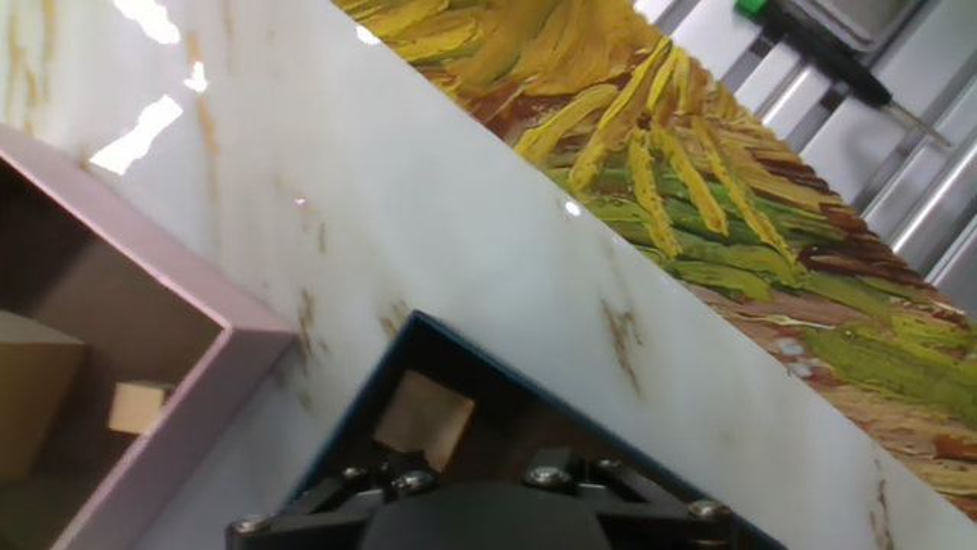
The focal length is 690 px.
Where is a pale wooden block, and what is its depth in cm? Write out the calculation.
Location: (423, 419)
Opposite edges: (391, 403), (459, 438)
Size in the image = √((459 - 391)² + (438 - 403)²) = 76 px
Physical size ≈ 3.2 cm
Distance from the camera = focal length × physical size / size in the image = 690 × 3.2 / 76 = 29.1 cm
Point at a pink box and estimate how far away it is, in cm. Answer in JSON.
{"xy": [183, 291], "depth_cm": 23.5}
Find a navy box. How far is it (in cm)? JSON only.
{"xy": [405, 344], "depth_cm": 29.0}
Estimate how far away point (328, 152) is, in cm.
31.4
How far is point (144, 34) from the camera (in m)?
0.321
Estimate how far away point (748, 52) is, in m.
0.318
